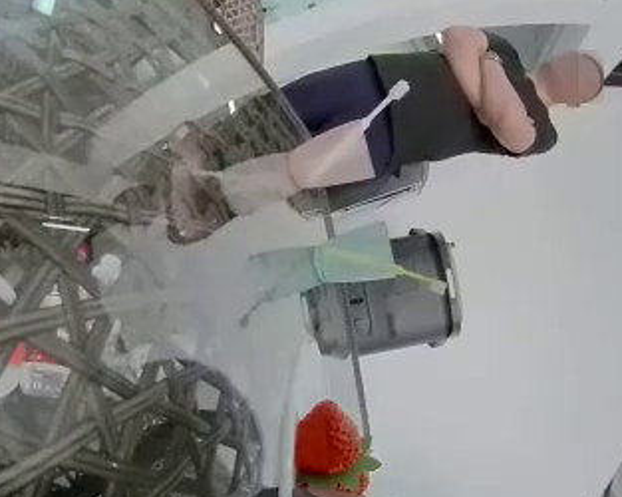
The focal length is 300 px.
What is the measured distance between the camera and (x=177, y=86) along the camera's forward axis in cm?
20.0

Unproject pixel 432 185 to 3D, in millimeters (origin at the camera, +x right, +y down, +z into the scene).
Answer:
(791, -434, 2008)

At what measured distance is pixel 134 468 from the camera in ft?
0.27

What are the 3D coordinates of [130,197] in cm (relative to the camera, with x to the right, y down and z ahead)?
(-8.5, -2.8, 13.4)

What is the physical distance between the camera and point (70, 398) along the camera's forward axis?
0.234 feet

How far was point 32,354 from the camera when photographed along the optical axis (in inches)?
2.58

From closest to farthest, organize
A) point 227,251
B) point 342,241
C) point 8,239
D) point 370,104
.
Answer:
1. point 8,239
2. point 227,251
3. point 342,241
4. point 370,104

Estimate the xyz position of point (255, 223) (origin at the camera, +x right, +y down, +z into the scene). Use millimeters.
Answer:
(-48, -23, 268)

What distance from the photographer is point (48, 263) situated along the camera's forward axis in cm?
8.3

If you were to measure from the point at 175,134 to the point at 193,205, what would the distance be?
0.05 metres

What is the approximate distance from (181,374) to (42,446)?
7.6cm

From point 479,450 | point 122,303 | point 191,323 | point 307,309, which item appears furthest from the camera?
point 479,450

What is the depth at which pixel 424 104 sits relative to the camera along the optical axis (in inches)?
33.87

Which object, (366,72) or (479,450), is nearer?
(366,72)

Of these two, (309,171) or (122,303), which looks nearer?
(122,303)

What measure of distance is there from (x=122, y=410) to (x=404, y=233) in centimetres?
203.0

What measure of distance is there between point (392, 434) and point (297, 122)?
2121mm

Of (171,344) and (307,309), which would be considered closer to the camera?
(171,344)

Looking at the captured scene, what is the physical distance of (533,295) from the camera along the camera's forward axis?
5.771 ft

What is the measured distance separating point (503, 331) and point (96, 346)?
2206 millimetres

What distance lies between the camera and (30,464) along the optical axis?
4.8 cm

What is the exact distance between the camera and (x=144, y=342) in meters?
0.11

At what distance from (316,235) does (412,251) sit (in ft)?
3.38
